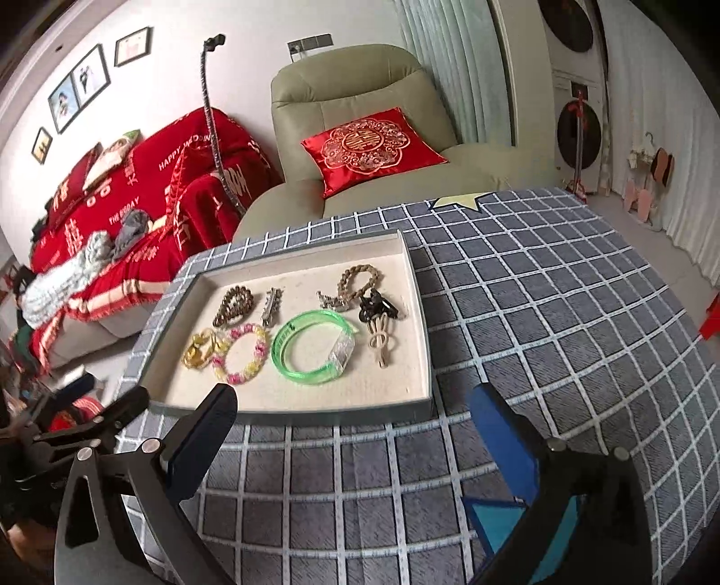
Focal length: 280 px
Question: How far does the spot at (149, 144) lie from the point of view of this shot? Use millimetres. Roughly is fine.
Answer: ~1056 mm

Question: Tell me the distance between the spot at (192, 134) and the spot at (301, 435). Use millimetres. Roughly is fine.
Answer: ~1590 mm

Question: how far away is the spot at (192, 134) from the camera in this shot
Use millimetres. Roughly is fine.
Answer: ~1087 mm

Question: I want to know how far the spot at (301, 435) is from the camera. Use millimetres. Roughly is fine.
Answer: ~194 mm

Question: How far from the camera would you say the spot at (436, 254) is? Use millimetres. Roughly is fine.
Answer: ~313 mm

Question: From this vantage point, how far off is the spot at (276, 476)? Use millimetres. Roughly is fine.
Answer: ~173 mm

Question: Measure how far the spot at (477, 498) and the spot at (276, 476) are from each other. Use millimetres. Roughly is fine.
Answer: ~141 mm

